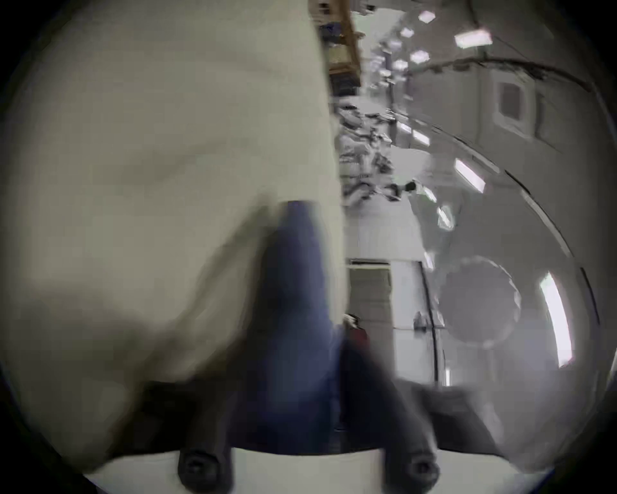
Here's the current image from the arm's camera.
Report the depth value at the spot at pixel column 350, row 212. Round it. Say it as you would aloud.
Three hundred sixty-four centimetres
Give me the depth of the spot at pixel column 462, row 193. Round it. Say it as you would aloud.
Five hundred twelve centimetres
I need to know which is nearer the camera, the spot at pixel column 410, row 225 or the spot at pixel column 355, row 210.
The spot at pixel column 410, row 225
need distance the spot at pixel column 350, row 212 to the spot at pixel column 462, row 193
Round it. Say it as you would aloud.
Five hundred thirty-five centimetres
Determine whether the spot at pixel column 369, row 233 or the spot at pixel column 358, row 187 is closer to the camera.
The spot at pixel column 358, row 187
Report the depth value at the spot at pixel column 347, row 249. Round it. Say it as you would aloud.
Three hundred fifteen centimetres
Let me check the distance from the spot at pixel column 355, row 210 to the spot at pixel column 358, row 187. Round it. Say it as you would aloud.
One hundred eleven centimetres
